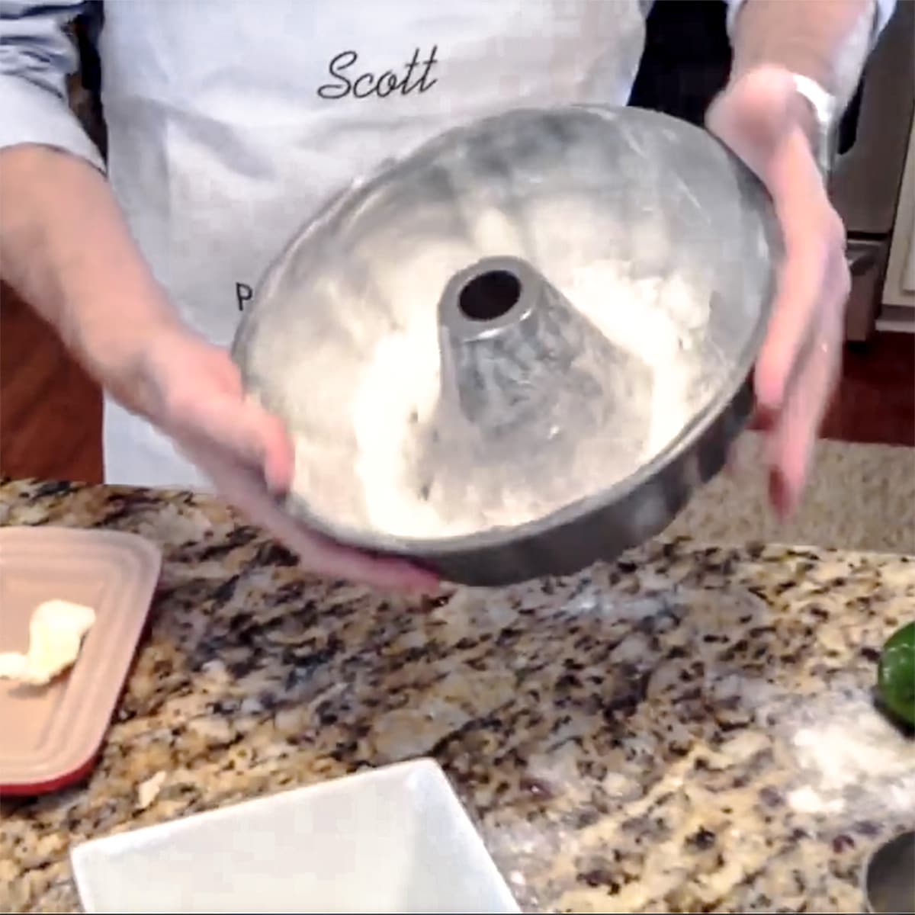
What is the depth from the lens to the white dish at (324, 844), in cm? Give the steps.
Opposite edges: (72, 855), (491, 855)
Real span parallel to the image plane ~ 14.4 cm
Span in the image = 491 - 72 = 419 px
Focal length ~ 1440 px
Depth = focal length * real span / span in the image = 1440 * 14.4 / 419 = 49.5 cm
